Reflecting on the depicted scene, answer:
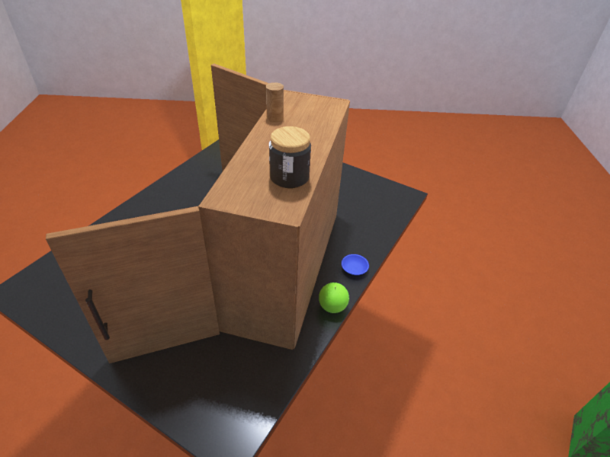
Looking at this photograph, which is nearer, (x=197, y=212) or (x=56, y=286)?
(x=197, y=212)

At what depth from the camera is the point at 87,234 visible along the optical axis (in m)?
0.75

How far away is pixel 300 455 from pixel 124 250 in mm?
1322

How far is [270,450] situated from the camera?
5.729 ft

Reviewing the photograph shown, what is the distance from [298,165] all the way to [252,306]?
0.35 m

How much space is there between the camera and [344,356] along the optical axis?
2072 millimetres

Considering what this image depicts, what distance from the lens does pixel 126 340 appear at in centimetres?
96.4

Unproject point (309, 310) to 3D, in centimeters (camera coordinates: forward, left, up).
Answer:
(113.6, -1.3, -21.6)

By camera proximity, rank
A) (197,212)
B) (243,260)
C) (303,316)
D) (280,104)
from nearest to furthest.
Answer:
1. (197,212)
2. (243,260)
3. (280,104)
4. (303,316)

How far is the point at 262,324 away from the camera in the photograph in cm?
100.9

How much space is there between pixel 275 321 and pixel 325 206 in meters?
0.31

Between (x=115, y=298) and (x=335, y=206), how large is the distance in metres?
0.70

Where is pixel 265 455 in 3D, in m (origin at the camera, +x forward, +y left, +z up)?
(1.733, 0.158, -0.911)

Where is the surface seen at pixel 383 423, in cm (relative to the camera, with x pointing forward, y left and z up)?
(184.6, -33.8, -83.4)

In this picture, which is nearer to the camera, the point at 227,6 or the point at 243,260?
the point at 243,260

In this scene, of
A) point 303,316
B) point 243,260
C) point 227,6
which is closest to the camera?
point 243,260

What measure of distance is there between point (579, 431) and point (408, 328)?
0.81 meters

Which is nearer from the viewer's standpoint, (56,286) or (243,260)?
(243,260)

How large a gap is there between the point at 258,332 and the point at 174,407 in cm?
24.2

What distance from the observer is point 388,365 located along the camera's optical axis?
204.8 centimetres

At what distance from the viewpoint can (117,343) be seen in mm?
962

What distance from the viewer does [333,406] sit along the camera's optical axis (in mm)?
1891

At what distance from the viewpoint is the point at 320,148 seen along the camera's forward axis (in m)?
0.96
